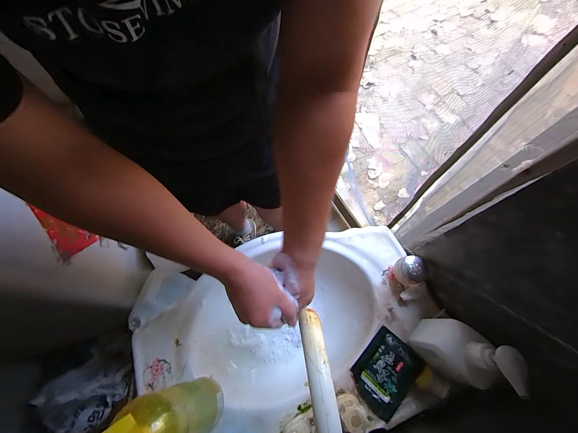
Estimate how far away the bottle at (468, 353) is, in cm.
36.5
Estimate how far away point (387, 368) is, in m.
0.436
